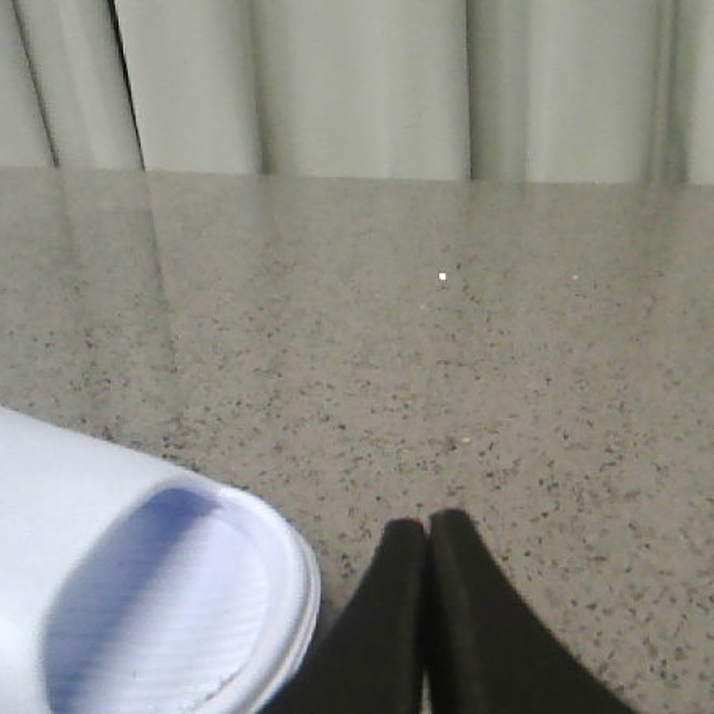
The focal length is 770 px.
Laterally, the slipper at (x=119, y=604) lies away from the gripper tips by seventy-one millimetres to the left.
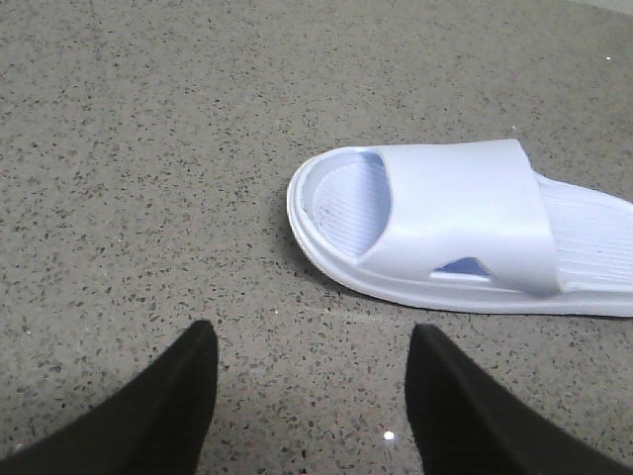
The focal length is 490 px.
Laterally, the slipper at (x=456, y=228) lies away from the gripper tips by sixty-eight millimetres to the right.
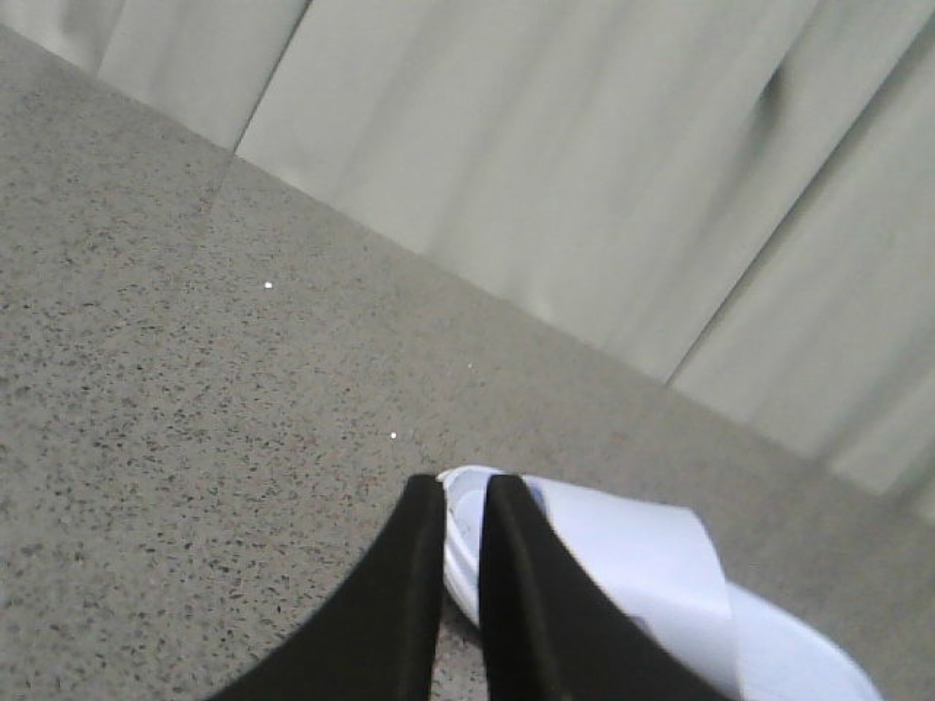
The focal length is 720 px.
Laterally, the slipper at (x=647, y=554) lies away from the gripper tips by seventy-seven millimetres to the right.
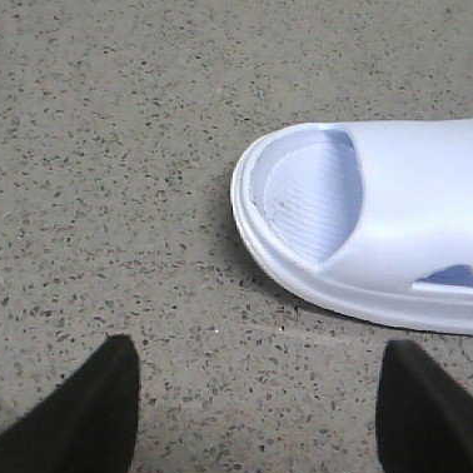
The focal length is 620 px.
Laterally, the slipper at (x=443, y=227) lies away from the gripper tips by sixty-nine millimetres to the right.
